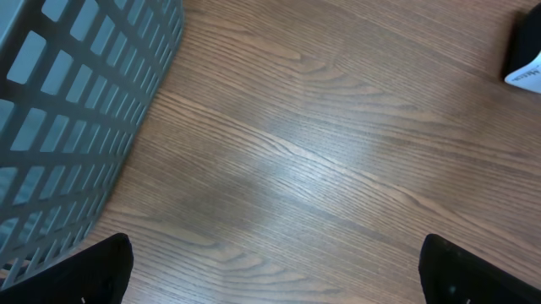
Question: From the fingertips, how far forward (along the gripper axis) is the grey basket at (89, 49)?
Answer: 4.6 inches

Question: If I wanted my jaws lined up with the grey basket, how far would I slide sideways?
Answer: left 4.7 inches

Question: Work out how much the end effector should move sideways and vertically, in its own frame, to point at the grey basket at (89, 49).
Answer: left 4.7 inches, up 2.2 inches

